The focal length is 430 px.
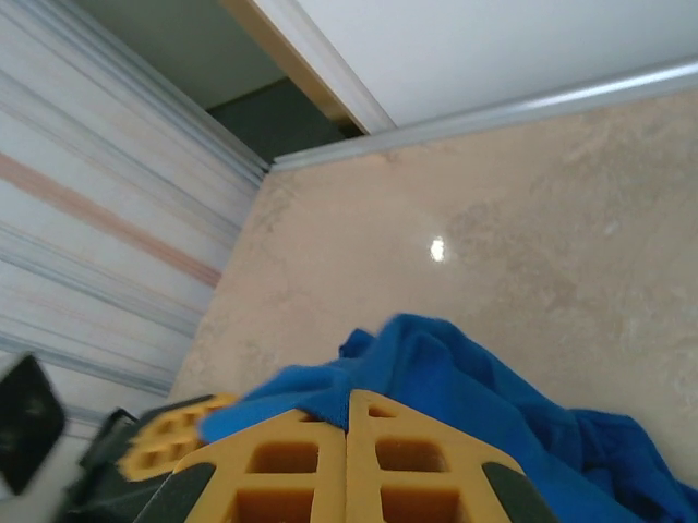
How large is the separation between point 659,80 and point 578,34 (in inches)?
4.53

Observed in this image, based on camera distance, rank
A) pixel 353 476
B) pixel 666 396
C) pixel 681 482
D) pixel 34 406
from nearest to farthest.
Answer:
pixel 353 476 → pixel 34 406 → pixel 681 482 → pixel 666 396

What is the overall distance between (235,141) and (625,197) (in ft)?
2.268

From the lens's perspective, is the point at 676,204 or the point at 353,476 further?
the point at 676,204

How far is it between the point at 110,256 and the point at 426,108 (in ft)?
1.920

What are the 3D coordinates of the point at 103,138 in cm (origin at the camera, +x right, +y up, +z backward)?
(-40.3, 19.9, -70.6)

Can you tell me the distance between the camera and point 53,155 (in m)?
0.656

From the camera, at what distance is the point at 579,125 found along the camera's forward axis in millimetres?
479

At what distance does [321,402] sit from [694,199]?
0.430m

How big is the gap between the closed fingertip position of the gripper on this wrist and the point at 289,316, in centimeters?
54.4

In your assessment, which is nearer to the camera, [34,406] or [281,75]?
[34,406]

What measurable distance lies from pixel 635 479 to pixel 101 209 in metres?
0.767

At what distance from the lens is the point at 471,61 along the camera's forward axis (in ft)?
1.959

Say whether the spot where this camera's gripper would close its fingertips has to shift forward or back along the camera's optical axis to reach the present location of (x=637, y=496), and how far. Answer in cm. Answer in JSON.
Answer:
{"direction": "forward", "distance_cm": 17.7}

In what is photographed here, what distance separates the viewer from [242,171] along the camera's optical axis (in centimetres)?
89.8

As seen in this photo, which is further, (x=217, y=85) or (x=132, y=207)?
(x=217, y=85)

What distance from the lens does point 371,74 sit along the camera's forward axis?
0.685 metres

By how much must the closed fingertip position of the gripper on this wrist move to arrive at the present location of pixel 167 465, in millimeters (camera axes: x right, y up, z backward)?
(-73, -50, -79)

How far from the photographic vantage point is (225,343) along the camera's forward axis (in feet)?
2.276

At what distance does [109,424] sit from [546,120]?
52.8 cm

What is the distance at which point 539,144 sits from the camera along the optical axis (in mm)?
501

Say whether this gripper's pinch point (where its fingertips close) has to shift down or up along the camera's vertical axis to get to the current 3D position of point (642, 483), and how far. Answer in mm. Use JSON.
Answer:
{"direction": "down", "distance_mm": 110}

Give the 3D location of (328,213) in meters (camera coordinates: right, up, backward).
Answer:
(-0.028, 0.073, -0.687)

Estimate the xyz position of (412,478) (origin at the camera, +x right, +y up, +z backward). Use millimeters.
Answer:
(9, -31, -60)

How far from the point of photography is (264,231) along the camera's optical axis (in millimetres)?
780

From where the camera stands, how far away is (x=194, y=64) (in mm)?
3075

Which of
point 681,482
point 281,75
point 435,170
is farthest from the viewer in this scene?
point 281,75
